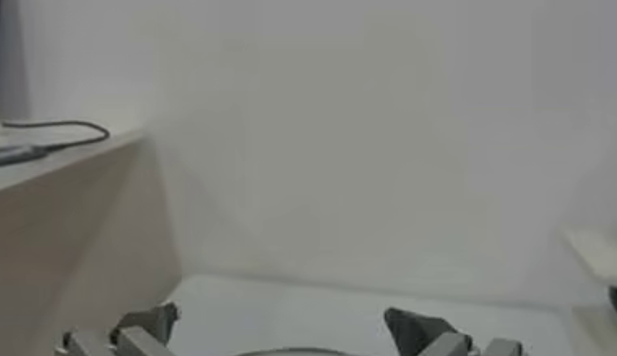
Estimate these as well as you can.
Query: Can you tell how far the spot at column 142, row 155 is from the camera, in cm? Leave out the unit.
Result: 74.0
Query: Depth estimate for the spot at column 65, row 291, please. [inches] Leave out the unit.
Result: 31.4
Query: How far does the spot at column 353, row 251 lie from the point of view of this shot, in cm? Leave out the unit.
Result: 71.5
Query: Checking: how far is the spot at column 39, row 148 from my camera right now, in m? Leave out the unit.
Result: 0.501
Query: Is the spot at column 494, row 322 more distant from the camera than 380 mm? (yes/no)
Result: yes
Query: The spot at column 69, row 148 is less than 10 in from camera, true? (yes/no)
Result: no
